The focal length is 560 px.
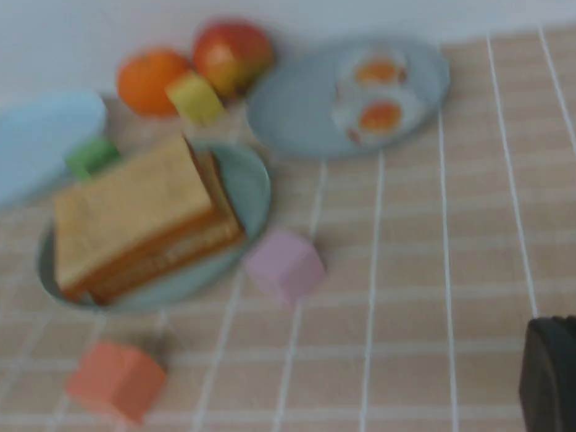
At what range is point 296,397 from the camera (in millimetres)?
319

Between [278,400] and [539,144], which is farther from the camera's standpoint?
[539,144]

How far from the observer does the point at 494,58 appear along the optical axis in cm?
50.0

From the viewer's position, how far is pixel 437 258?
0.359 meters

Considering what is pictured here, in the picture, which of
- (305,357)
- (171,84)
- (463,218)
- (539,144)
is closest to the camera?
(305,357)

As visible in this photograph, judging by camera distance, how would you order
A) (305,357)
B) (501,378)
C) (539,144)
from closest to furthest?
(501,378) < (305,357) < (539,144)

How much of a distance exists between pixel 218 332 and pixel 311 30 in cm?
34.1

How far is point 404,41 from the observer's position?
21.14 inches

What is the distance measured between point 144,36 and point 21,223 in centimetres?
23.1

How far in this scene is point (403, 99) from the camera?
478 millimetres

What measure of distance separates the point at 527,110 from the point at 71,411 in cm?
39.3

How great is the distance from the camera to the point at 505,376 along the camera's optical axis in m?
0.289

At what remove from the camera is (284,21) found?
1.875 feet

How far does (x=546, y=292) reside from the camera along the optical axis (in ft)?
1.041

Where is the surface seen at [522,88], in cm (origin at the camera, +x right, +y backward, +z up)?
(19.7, -45.8, 10.7)

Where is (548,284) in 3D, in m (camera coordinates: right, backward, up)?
(0.154, -0.320, -0.040)

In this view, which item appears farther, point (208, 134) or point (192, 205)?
point (208, 134)

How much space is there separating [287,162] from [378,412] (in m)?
0.242

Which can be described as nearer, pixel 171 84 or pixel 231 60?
pixel 231 60

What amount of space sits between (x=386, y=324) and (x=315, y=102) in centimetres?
26.3

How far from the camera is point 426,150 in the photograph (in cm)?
43.9

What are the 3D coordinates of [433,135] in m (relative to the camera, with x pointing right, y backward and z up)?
(0.119, -0.449, 0.066)

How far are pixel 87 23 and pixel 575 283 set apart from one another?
1.762ft
